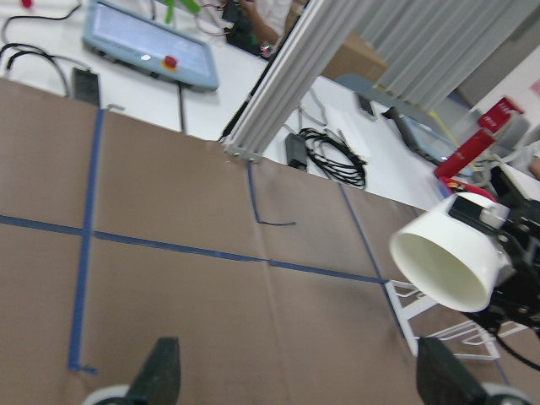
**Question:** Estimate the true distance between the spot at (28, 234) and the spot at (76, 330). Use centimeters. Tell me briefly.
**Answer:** approx 11.9 cm

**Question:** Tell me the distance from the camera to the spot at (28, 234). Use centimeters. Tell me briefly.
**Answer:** Roughly 41.5 cm.

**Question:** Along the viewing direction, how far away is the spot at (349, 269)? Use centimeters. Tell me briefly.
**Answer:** Maybe 67.3 cm.

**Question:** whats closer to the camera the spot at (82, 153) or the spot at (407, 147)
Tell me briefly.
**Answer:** Should be the spot at (82, 153).

